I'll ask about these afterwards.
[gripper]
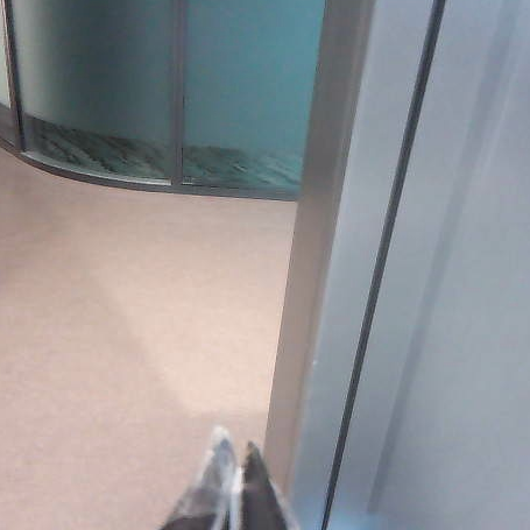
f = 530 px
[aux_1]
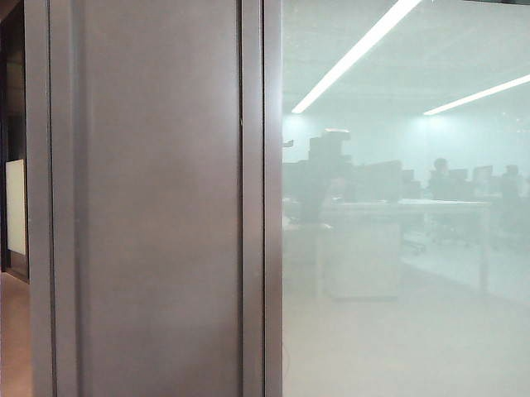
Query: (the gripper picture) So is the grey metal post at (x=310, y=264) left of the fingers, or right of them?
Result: right
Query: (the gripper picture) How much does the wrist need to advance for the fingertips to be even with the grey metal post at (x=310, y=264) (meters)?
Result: roughly 0.176 m
